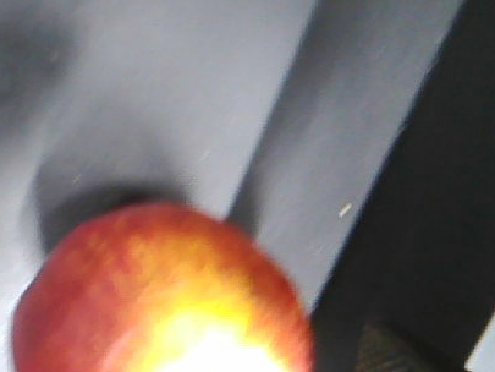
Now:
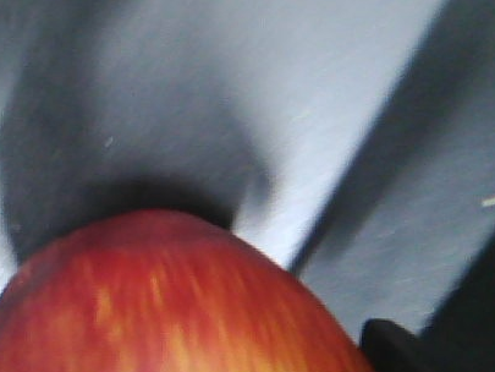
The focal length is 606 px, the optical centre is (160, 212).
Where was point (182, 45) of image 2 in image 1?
[105, 112]
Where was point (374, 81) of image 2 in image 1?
[233, 129]
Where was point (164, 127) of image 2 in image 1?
[98, 166]
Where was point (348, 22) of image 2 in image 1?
[210, 93]
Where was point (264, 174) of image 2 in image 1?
[169, 195]
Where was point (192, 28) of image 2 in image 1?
[110, 101]
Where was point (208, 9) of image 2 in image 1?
[119, 89]
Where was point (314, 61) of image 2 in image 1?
[192, 118]
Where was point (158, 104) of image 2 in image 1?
[92, 151]
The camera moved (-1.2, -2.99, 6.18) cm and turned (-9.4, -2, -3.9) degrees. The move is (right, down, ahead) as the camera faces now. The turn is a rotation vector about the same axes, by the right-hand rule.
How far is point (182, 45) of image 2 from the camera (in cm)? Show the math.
Same point in image 1: (105, 112)
Lens distortion: small
Without the rotation = (105, 112) rotated by (9.4, 2, 3.9) degrees = (135, 4)
Parallax in x = 135 - 182 = -47 px
Pixels from centre = 135 - 160 = -25 px
Depth = (focal length * move right - pixels from centre * move ahead) / parallax = (606 * (-1.2) - (-25) * 6.18) / (-47) = (-727.2 - (-154.5)) / (-47) = -572.7 / (-47) = 12.2 cm
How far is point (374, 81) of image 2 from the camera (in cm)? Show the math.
Same point in image 1: (233, 129)
Lens distortion: small
Without the rotation = (233, 129) rotated by (9.4, 2, 3.9) degrees = (267, 30)
Parallax in x = 267 - 374 = -107 px
Pixels from centre = 267 - 160 = 107 px
Depth = (focal length * move right - pixels from centre * move ahead) / parallax = (606 * (-1.2) - 107 * 6.18) / (-107) = (-727.2 - 661.26) / (-107) = -1388.46 / (-107) = 13.0 cm
